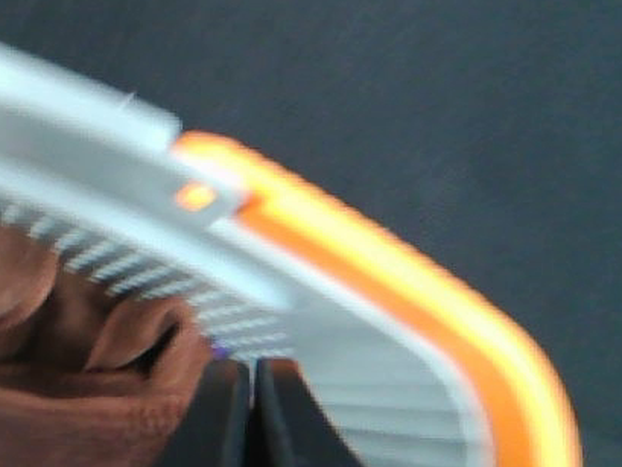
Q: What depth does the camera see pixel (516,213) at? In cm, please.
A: 48.9
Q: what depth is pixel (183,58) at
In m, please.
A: 0.375
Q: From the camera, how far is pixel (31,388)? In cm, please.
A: 25.8
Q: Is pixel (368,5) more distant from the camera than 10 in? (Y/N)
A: Y
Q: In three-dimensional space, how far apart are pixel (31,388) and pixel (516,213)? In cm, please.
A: 33.1
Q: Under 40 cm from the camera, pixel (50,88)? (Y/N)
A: Y
